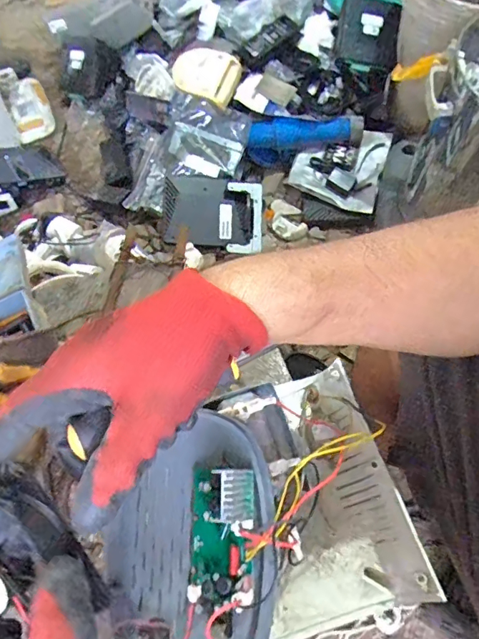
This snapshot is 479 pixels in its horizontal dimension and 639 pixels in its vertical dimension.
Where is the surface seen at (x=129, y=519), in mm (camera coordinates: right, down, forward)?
(-94, 172, 388)

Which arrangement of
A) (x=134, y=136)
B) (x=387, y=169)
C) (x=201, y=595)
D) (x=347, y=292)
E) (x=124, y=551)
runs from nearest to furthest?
(x=347, y=292)
(x=201, y=595)
(x=124, y=551)
(x=387, y=169)
(x=134, y=136)

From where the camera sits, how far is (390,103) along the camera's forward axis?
104.1cm

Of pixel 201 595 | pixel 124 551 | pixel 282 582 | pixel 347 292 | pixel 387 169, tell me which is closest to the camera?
pixel 347 292

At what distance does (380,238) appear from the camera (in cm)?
27.9

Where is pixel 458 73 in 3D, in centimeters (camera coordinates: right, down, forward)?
(33.9, -38.0, 70.1)

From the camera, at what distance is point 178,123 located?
102.9 cm

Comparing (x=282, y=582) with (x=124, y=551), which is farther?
(x=282, y=582)

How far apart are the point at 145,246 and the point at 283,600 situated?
31.28 inches

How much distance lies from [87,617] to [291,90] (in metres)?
1.075

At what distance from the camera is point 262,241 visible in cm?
103.3

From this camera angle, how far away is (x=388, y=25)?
3.140 feet

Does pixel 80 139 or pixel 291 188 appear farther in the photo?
pixel 80 139

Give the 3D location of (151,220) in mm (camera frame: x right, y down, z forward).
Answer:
(-199, -225, 1027)

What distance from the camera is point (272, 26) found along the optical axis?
1.031 metres

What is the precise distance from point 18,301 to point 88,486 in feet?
1.099

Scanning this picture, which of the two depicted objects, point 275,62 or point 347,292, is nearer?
point 347,292

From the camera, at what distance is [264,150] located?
3.407ft

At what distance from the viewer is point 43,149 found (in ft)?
3.811

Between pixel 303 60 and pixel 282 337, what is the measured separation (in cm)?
97.5

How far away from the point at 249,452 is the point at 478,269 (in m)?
0.204

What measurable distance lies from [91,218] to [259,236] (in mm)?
398

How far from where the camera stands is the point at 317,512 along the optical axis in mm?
436
